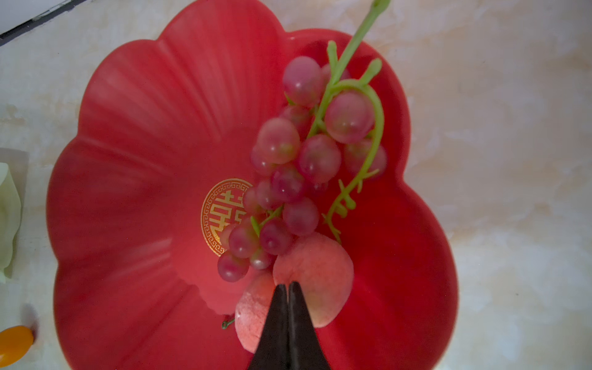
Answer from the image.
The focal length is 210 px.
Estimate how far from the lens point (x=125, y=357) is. 5.6 inches
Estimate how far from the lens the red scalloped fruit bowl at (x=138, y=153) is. 6.6 inches
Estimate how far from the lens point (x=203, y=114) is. 6.3 inches
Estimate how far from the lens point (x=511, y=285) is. 4.4 inches
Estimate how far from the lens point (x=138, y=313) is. 6.2 inches
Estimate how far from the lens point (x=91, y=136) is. 5.9 inches
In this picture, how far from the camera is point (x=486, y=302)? 4.5 inches
